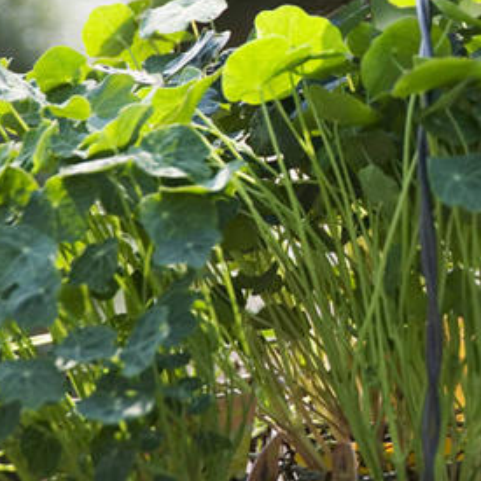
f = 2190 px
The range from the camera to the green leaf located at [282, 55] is 88.8 cm.
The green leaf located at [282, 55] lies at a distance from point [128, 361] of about 14.1 cm.
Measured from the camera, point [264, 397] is 96.6 cm away.
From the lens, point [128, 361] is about 84.0 cm away.
